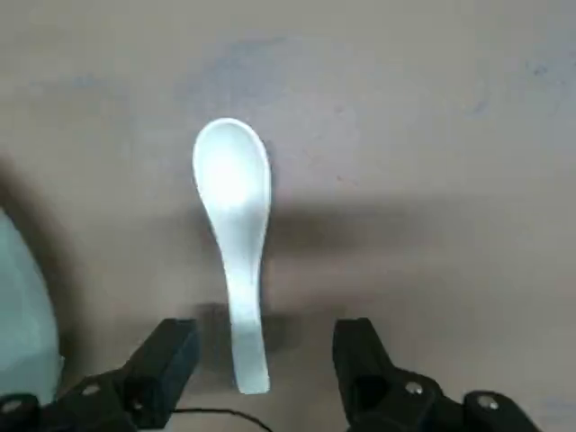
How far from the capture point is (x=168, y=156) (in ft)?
0.588

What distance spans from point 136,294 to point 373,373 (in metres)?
0.138

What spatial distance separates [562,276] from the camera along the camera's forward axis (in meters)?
0.186

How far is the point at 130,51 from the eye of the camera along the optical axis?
174mm

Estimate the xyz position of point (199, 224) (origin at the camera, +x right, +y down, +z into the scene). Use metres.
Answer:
(-0.048, 0.003, 0.183)

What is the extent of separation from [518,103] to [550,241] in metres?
0.075

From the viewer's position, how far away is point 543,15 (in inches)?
6.76

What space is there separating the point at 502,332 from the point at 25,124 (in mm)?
277

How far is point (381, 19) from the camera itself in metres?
0.172

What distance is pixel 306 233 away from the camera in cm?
18.4

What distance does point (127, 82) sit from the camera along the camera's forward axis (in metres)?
0.175

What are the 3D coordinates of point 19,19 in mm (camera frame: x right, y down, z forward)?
(-135, -100, 172)

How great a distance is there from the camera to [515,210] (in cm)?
18.2

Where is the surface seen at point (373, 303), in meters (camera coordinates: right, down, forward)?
(0.045, 0.045, 0.188)

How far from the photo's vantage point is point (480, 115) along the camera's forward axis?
17.7 cm

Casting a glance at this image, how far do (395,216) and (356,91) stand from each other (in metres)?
0.067

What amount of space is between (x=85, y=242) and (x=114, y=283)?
0.026m

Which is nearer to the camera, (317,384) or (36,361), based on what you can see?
(36,361)

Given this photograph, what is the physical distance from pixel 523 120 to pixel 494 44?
41 mm

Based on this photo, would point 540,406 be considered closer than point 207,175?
No
